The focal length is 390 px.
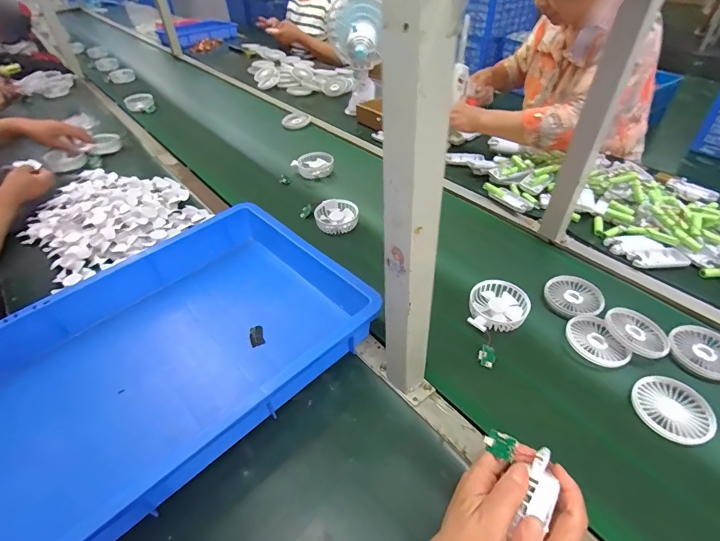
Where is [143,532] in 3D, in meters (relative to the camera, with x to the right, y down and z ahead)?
(-0.239, 0.287, 0.431)

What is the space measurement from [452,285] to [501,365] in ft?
0.460

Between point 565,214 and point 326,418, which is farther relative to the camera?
point 565,214

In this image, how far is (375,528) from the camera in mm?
447

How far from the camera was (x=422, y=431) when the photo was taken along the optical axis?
1.630 ft

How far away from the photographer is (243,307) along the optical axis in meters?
0.656

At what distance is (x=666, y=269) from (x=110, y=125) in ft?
4.797

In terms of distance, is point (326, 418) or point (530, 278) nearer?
point (326, 418)

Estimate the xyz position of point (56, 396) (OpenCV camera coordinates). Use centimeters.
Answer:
(-42.8, 17.7, 55.3)

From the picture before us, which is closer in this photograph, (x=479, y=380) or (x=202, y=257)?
(x=479, y=380)

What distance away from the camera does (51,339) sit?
598 mm

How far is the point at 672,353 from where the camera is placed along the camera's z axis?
1.837 ft

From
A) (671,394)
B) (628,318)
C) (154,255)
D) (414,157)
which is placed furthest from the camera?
(154,255)

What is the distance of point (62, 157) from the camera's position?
3.307 feet

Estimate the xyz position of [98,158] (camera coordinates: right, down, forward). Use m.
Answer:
(-0.696, -0.297, 1.042)

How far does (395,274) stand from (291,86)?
1.235 metres

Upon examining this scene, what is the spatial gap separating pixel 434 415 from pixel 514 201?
0.504 meters

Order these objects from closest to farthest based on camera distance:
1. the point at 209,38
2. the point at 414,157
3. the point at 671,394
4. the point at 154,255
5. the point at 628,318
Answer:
the point at 414,157
the point at 671,394
the point at 628,318
the point at 154,255
the point at 209,38

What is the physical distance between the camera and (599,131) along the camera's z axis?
594mm

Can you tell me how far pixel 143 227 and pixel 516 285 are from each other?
70.8cm

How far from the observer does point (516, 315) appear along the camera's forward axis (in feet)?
1.994

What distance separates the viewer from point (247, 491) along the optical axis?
0.464 meters

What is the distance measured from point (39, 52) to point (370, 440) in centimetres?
208.3
